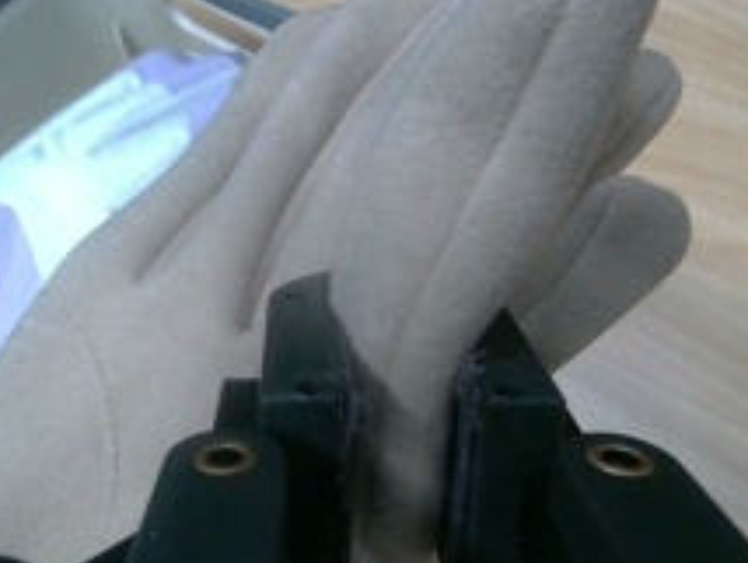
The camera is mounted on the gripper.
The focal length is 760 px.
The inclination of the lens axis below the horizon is 58 deg.
